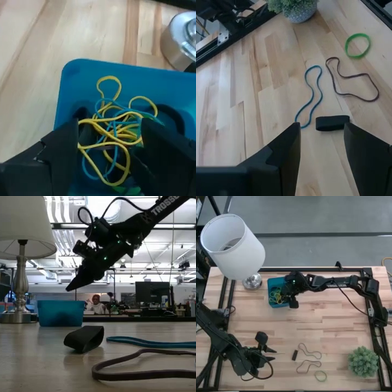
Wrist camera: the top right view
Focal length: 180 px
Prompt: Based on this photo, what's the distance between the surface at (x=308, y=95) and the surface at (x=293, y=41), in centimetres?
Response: About 18.5 centimetres.

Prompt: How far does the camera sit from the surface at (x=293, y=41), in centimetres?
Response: About 46.5 centimetres.

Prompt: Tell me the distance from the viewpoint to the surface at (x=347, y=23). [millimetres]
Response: About 400 millimetres.

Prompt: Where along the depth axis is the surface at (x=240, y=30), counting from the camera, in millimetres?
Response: About 606 millimetres.

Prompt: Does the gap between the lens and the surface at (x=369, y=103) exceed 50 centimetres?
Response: No.

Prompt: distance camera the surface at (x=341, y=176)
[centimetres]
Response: About 25.0 centimetres.

